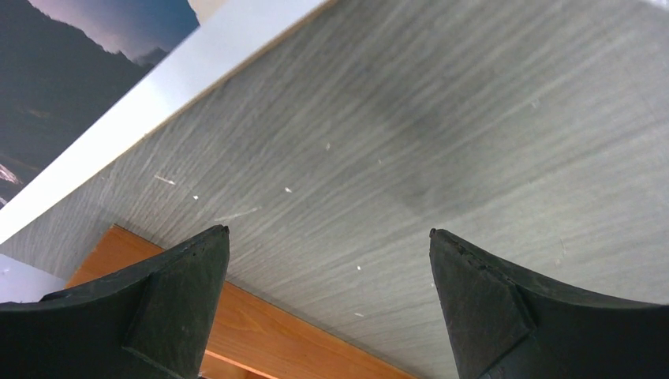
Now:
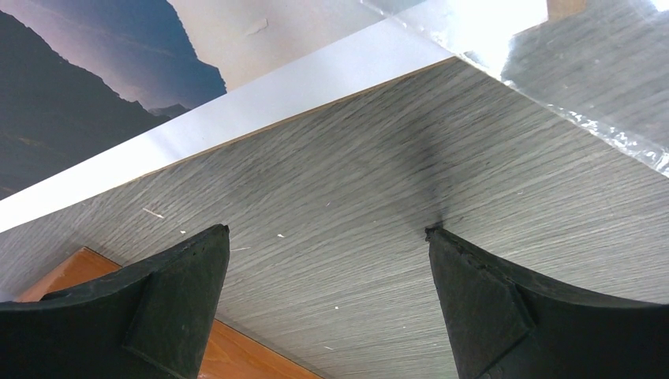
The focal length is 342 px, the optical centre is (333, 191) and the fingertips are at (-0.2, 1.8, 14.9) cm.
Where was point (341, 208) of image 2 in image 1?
[343, 149]
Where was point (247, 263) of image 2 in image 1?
[262, 225]
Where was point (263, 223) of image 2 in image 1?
[268, 177]
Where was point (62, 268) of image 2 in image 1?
[97, 245]
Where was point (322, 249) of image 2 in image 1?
[332, 200]
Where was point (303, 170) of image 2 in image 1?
[295, 111]
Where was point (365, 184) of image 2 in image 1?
[362, 117]
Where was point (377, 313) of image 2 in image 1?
[401, 271]
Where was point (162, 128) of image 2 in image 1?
[148, 79]
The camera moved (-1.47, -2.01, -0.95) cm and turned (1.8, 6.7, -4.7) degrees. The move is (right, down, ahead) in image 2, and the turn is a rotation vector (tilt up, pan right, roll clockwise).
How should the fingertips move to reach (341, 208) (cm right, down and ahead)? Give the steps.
Same point in image 1: (343, 149)
Lens distortion: small
Corrected for the turn = (343, 149) rotated by (-1.8, -6.7, 4.7) degrees = (306, 159)
Disparity in y = 159 - 208 = -49 px
Pixels from centre = 159 - 191 = -32 px
Depth = (focal length * move down - pixels from centre * move ahead) / disparity = (342 * (-2.01) - (-32) * (-0.95)) / (-49) = (-687.42 - 30.4) / (-49) = -717.82 / (-49) = 14.6 cm
Right of the camera = (x - centre x) * depth / focal length = (341 - 333) * 14.6 / 342 = 0.3 cm
Down from the camera = (y - centre y) * depth / focal length = (208 - 191) * 14.6 / 342 = 0.7 cm
Offset = (right, down, depth) - fingertips = (0.3, 0.7, 14.6) - (-0.2, 1.8, 14.9) = (0.5, -1.1, -0.3) cm
Between the fingers? maybe
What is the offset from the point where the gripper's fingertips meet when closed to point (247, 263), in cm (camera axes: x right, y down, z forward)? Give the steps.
Same point in image 1: (262, 225)
Lens distortion: small
Corrected for the turn = (262, 225) rotated by (-1.8, -6.7, 4.7) degrees = (216, 229)
Disparity in y = 229 - 263 = -34 px
Pixels from centre = 229 - 191 = 38 px
Depth = (focal length * move down - pixels from centre * move ahead) / disparity = (342 * (-2.01) - 38 * (-0.95)) / (-34) = (-687.42 - (-36.1)) / (-34) = -651.32 / (-34) = 19.2 cm
Right of the camera = (x - centre x) * depth / focal length = (247 - 333) * 19.2 / 342 = -4.8 cm
Down from the camera = (y - centre y) * depth / focal length = (263 - 191) * 19.2 / 342 = 4.0 cm
Offset = (right, down, depth) - fingertips = (-4.8, 4.0, 19.2) - (-0.2, 1.8, 14.9) = (-4.6, 2.2, 4.3) cm
Between the fingers? no
